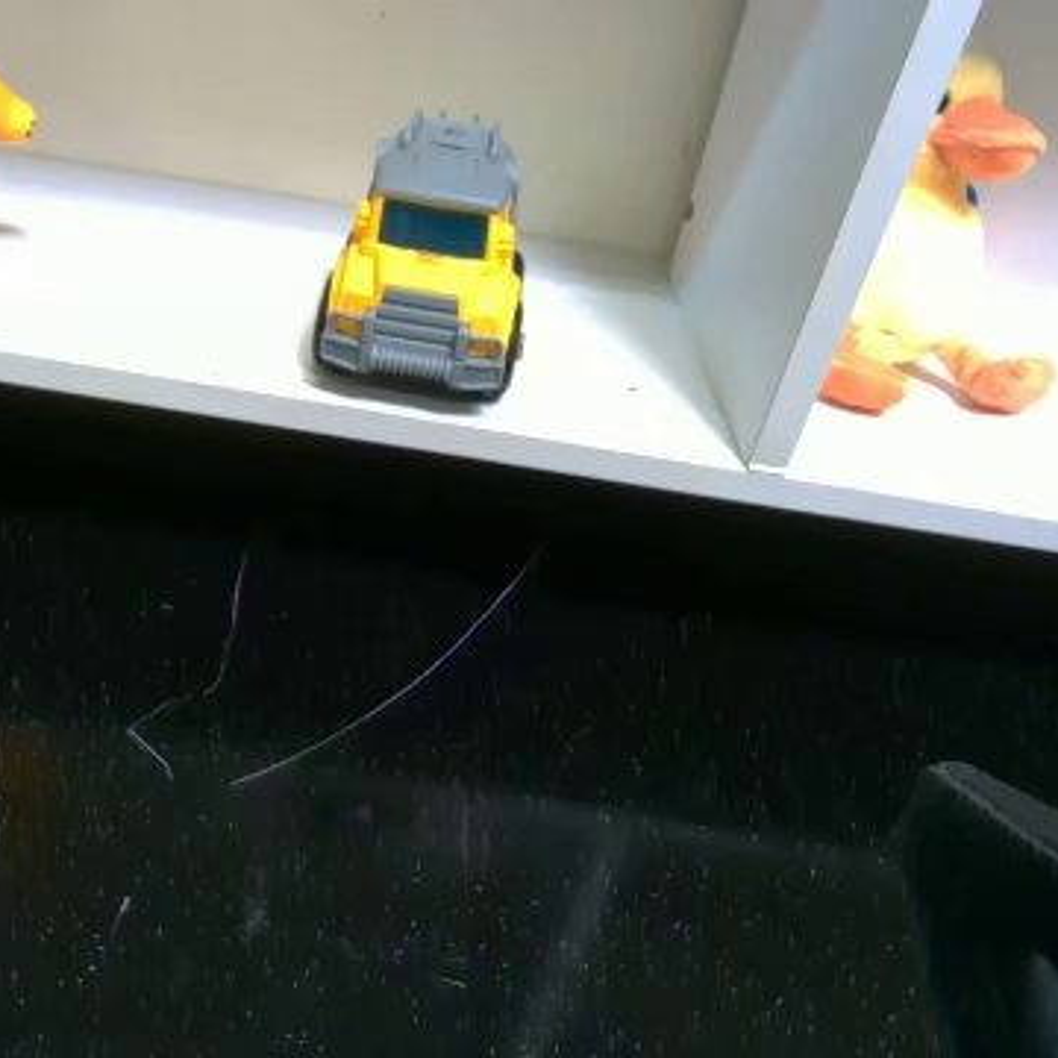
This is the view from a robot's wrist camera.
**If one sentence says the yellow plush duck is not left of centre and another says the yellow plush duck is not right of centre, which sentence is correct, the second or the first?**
The first

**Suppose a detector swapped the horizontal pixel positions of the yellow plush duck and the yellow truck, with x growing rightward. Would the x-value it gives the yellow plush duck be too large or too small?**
Too small

